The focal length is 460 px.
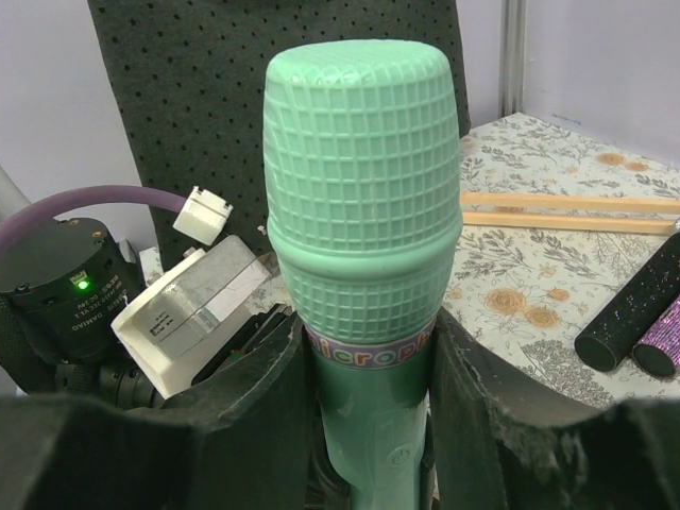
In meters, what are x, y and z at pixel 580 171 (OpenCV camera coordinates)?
(0.352, -0.122, 0.646)

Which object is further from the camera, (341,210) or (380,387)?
(380,387)

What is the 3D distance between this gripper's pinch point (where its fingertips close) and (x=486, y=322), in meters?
0.334

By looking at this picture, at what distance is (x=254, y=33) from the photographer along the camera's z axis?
467 mm

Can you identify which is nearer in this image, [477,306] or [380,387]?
[380,387]

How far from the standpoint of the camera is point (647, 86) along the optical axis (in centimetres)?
62.8

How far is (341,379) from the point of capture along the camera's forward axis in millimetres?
116

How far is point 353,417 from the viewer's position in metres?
0.122

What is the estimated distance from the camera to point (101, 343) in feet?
0.757

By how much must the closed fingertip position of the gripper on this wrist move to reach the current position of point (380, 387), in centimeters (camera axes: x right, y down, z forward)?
(0.0, 1.3, -3.3)

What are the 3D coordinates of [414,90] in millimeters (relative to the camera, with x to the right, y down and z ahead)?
(14, -30, 83)

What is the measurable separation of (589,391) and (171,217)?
416mm

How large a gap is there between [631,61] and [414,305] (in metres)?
0.733

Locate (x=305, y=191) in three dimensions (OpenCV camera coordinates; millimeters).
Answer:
(-7, -12, 91)

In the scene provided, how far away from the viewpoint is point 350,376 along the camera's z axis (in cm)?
11.5

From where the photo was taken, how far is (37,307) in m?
0.210

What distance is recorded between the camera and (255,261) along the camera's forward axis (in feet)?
0.639

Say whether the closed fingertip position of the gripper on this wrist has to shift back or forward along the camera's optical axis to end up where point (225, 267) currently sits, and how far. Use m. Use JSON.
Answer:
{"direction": "forward", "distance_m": 0.038}

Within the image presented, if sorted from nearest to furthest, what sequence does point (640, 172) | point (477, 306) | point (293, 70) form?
point (293, 70) < point (477, 306) < point (640, 172)

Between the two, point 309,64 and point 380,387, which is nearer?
point 309,64

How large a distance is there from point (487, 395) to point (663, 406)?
0.045 m

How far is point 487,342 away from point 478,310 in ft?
0.145

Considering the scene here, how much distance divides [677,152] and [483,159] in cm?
27.4

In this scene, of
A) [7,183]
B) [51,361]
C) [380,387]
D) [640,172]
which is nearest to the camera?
[380,387]

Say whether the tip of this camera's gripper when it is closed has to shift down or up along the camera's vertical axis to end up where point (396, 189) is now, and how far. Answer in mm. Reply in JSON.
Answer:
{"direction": "up", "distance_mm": 33}

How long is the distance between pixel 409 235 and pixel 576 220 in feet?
1.690

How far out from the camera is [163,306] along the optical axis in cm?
17.4
